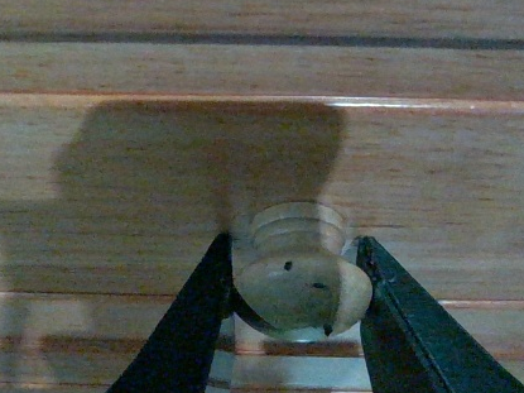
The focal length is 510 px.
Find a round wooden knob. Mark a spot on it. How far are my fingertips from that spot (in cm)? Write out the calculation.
Where the fingertips would meet: at (292, 255), depth: about 10.2 cm
Round wooden knob: at (299, 282), depth: about 8.0 cm
Forward = object depth - fingertip depth = 8.0 - 10.2 = -2.2 cm
Right of the fingertips: about -0.1 cm
Down from the fingertips: about 0.0 cm
Straight-line distance = sqrt(forward^2 + right^2 + down^2) = sqrt((-2.2)^2 + (-0.1)^2 + 0.0^2) = 2.2 cm
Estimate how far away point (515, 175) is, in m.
0.081
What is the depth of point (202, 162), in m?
0.079
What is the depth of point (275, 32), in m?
0.064
